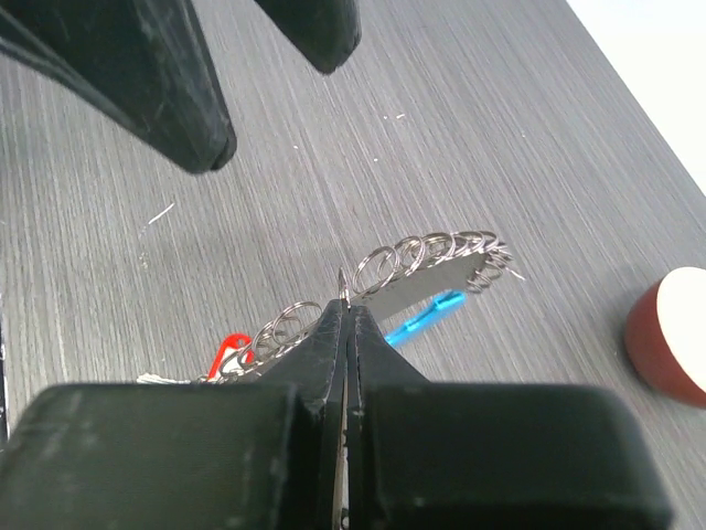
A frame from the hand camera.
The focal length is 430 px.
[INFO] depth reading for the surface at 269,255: 0.320 metres
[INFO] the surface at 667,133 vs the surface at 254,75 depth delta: 0.160 metres
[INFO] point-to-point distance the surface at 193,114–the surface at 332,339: 0.061 metres
